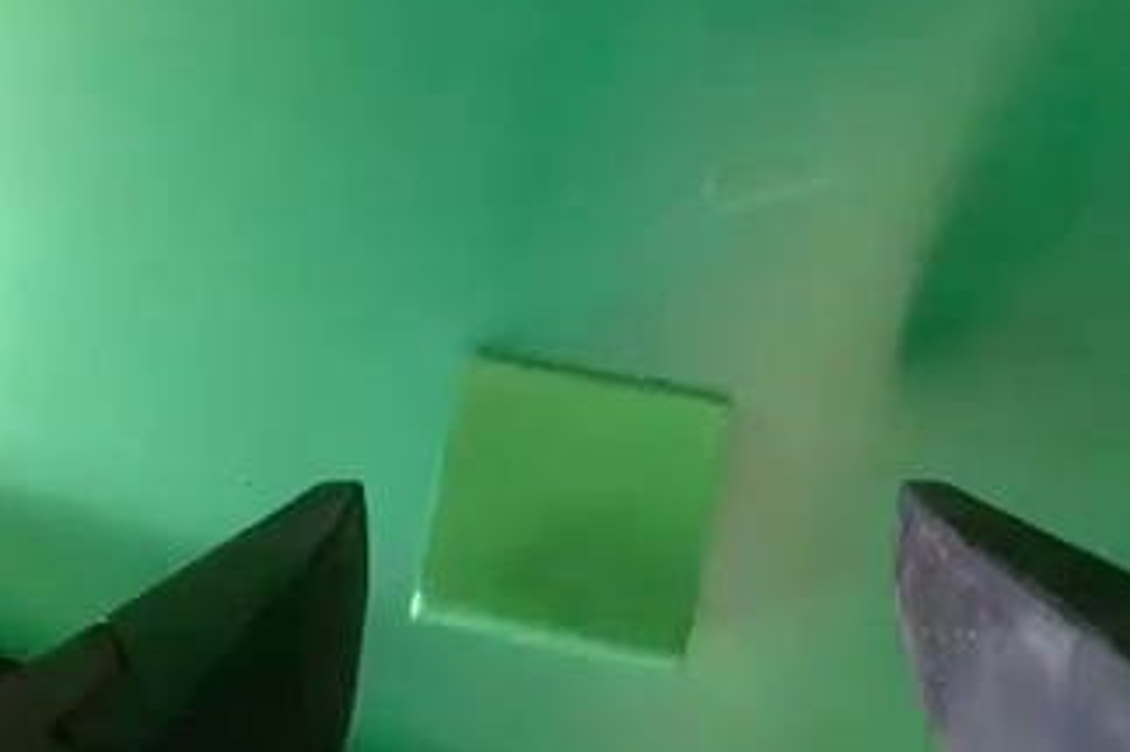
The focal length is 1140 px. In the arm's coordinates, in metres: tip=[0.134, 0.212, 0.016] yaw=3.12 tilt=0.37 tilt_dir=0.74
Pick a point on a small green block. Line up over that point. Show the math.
Small green block: pixel (575, 515)
Going straight down, the gripper lands at: (678, 426)
Error right in the image ≈ -0.010 m
Error up in the image ≈ -0.009 m
Image right, in the arm's axes = (cos(yaw), sin(yaw)) = (cos(3.12), sin(3.12)) = (-1.000, 0.022)
Image up, in the arm's axes = (-sin(yaw), cos(yaw)) = (-0.022, -1.000)
Move = error right * image right + error up * image up = -0.010 * (-1.000, 0.022) + (-0.009) * (-0.022, -1.000) = (0.010, 0.009) m
Target = tip + move = (0.134, 0.212) + (0.010, 0.009) = (0.144, 0.221) m
Length of the move = sqrt(0.010^2 + 0.009^2) = 0.013 m
Lined up before the move (within 0.02 m)? 0.013 < 0.02, so yes
